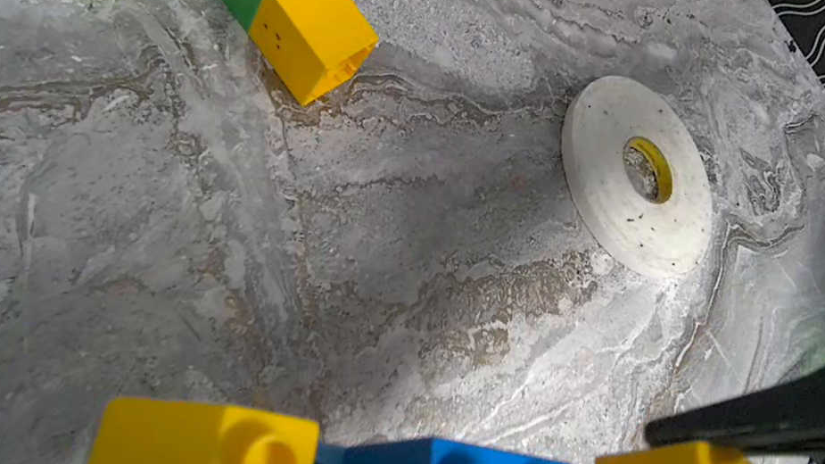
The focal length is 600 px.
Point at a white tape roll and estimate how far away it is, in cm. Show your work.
Position in the image: (652, 234)
Endpoints: (603, 77), (669, 275)
Apparent size = sqrt((669 - 603)^2 + (275 - 77)^2) = 209 px
Physical size ≈ 11.9 cm
Distance = focal length * physical size / apparent size = 600 * 11.9 / 209 = 34.2 cm
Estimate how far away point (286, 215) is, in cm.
24.4
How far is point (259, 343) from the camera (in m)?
0.222
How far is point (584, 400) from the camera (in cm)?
29.5
